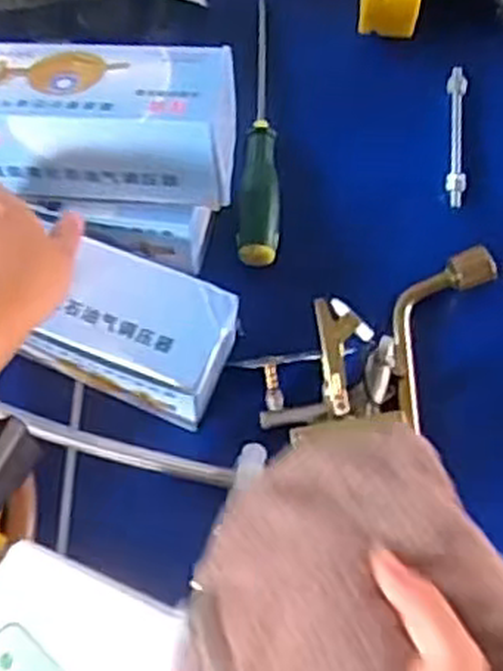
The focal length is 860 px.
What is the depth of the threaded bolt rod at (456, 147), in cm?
68.3
